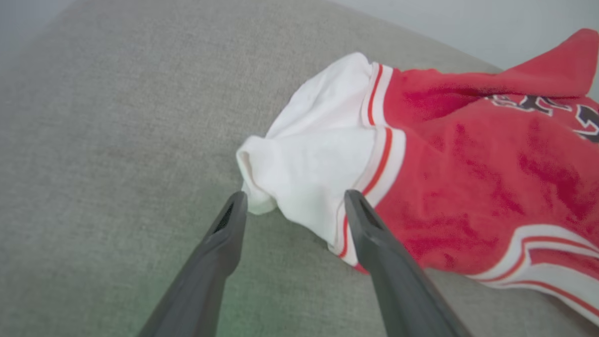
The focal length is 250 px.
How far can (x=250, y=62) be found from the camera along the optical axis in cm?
22.9

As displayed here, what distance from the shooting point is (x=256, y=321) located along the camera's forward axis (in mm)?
136

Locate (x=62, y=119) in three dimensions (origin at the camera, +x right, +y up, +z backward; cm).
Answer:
(-16.4, 3.3, -16.2)

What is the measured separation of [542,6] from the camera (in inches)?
13.28

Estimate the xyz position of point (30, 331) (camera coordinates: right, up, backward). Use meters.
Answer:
(-0.135, -0.082, -0.115)

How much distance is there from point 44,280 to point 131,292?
46 millimetres

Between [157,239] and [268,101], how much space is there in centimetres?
13.5

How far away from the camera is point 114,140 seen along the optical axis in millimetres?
167

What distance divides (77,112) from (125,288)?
0.128 meters

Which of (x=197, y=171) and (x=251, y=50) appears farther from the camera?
(x=251, y=50)

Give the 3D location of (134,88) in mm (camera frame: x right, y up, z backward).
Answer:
(-129, 63, -187)

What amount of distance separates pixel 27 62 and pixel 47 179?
10.1 cm

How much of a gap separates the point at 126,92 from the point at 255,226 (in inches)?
5.64

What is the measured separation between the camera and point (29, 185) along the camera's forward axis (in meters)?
0.143

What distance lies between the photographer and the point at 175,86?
0.198m

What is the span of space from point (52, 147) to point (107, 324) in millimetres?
118

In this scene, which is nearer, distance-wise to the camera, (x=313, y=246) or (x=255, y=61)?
(x=313, y=246)

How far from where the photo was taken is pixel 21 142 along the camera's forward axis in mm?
151

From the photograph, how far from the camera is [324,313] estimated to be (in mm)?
143

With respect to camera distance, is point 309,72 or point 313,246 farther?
point 309,72

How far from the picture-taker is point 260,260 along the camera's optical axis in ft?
0.497
